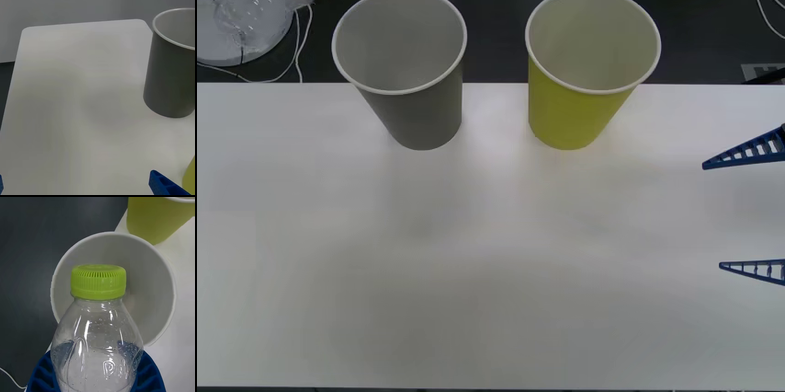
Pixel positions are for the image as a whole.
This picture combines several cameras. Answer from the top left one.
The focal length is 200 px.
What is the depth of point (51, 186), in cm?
42.6
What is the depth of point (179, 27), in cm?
52.7
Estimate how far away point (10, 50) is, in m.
1.822
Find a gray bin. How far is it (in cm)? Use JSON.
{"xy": [173, 71], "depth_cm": 44.8}
